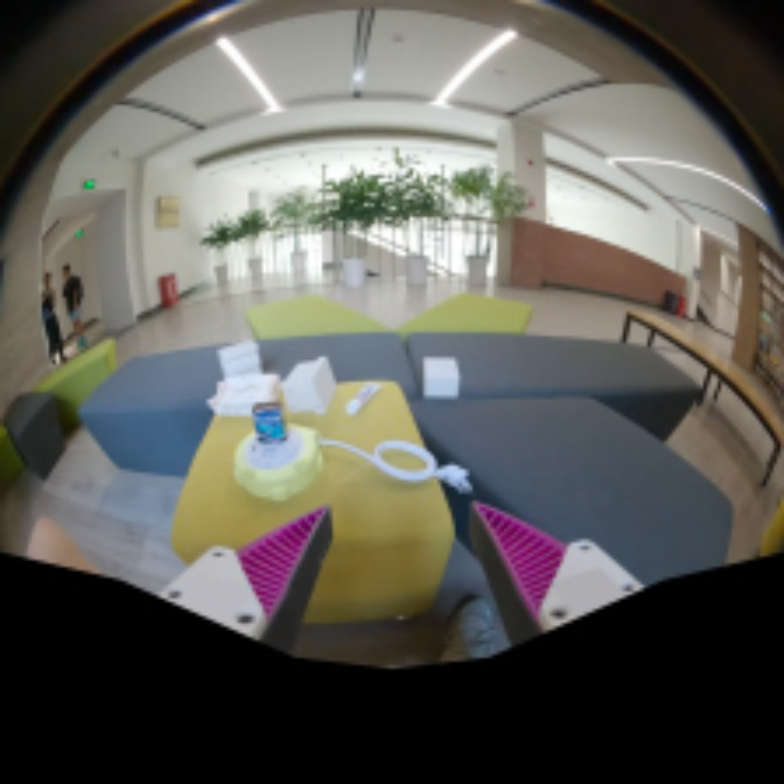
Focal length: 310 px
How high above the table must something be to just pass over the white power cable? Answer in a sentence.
The top of the white power cable is 1.7 centimetres above the table.
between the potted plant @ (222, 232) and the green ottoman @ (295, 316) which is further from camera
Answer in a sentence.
In terms of distance to the camera, between the potted plant @ (222, 232) and the green ottoman @ (295, 316) the larger belongs to the potted plant.
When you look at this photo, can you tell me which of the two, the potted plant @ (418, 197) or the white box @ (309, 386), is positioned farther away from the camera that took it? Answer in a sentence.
Of the potted plant @ (418, 197) and the white box @ (309, 386), the one sitting further away is the potted plant.
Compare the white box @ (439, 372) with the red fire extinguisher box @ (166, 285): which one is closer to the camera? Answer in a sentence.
In the comparison between the white box @ (439, 372) and the red fire extinguisher box @ (166, 285), the closer to the camera is the white box.
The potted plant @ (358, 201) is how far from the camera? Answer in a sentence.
From the viewpoint of this photo, the potted plant @ (358, 201) is 329.6 centimetres away.
